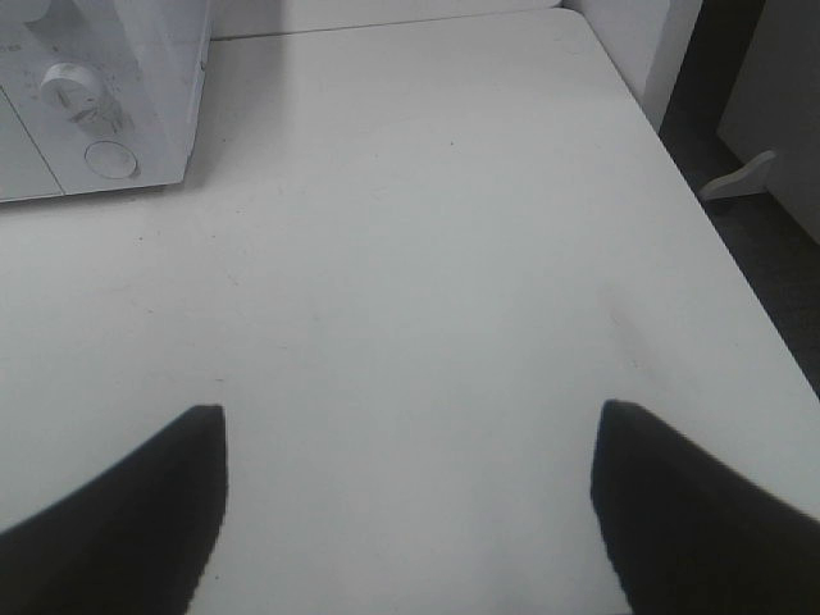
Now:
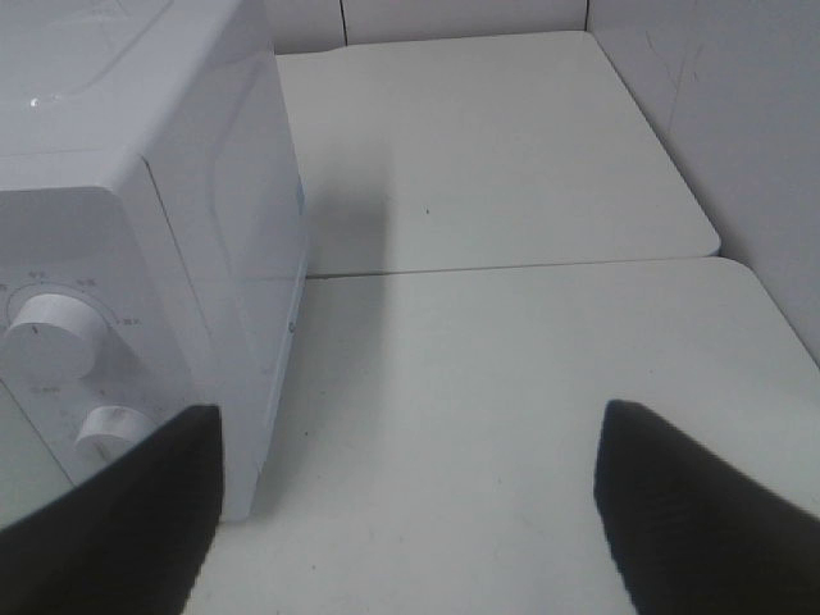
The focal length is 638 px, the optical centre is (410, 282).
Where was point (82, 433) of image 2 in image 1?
[44, 81]
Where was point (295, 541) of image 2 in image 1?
[222, 200]
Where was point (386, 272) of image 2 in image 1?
[284, 32]
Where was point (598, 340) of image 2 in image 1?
[459, 68]
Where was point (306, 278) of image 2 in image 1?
[213, 37]
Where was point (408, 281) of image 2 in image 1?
[303, 37]
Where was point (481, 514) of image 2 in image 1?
[363, 176]
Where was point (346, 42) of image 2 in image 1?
out of view
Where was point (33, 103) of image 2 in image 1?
out of view
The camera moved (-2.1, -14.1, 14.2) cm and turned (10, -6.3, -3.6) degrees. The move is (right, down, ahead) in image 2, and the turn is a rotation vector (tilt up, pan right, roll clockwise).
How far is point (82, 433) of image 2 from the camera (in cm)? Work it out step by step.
In image 1: (44, 81)
Lens distortion: small
With the camera's turn undone = (44, 81) rotated by (-10, 6.3, 3.6) degrees = (153, 187)
Parallax in y = 187 − 433 = -246 px
Pixels from centre = 187 − 282 = -95 px
Depth = (focal length × move down − pixels from centre × move ahead) / parallax = (638 × (-14.1) − (-95) × 14.2) / (-246) = (-8995.8 − (-1349)) / (-246) = -7646.8 / (-246) = 31.1 cm
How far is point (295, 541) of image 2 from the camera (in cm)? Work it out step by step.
In image 1: (222, 200)
Lens distortion: small
With the camera's turn undone = (222, 200) rotated by (-10, 6.3, 3.6) degrees = (299, 303)
Parallax in y = 303 − 541 = -238 px
Pixels from centre = 303 − 282 = 21 px
Depth = (focal length × move down − pixels from centre × move ahead) / parallax = (638 × (-14.1) − 21 × 14.2) / (-238) = (-8995.8 − 298.2) / (-238) = -9294 / (-238) = 39.1 cm
